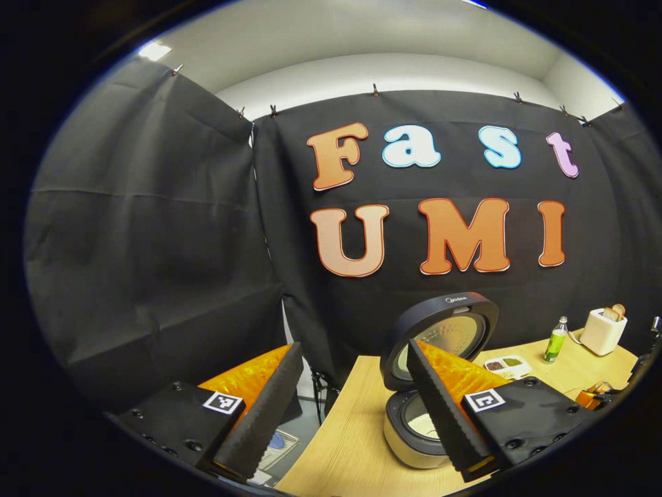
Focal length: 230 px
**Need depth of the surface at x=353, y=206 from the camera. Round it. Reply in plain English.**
The camera's distance to the surface at x=353, y=206 comes out to 0.85 m.

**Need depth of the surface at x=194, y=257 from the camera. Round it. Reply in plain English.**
The camera's distance to the surface at x=194, y=257 comes out to 0.58 m.

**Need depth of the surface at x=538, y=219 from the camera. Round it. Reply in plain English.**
The camera's distance to the surface at x=538, y=219 comes out to 0.56 m.

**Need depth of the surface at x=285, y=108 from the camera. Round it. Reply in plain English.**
The camera's distance to the surface at x=285, y=108 comes out to 0.95 m.

